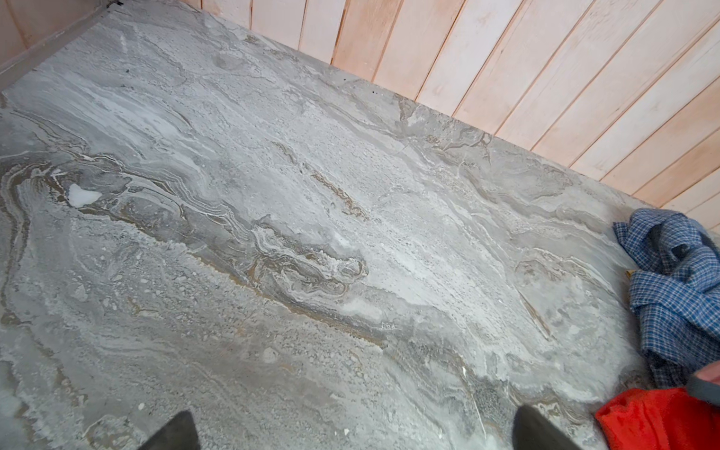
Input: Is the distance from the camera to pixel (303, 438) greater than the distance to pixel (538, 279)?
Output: Nope
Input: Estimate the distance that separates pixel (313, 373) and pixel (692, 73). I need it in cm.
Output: 59.3 cm
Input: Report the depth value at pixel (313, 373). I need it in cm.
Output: Pixel (313, 373) sits about 21.8 cm away.
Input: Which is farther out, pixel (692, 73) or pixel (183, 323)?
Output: It's pixel (692, 73).
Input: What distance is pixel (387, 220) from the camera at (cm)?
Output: Somewhere near 32.3 cm.
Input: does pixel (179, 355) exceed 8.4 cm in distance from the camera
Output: Yep
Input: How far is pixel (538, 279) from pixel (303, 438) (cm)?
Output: I'd say 28.8 cm.
